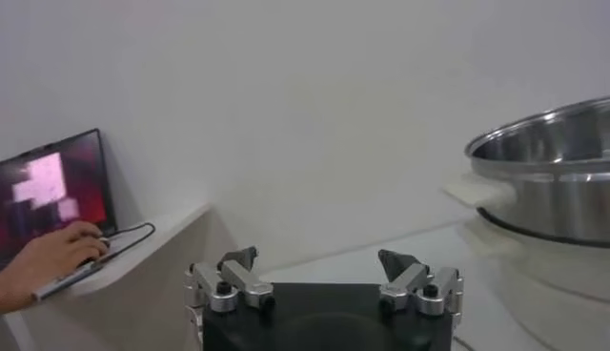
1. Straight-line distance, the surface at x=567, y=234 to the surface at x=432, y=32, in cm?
48
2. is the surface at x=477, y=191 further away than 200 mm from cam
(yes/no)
yes
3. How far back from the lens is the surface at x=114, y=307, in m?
0.83
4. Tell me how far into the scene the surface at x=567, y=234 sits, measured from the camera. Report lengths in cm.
26
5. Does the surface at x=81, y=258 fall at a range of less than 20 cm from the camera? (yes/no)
no
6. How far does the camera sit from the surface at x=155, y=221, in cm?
71
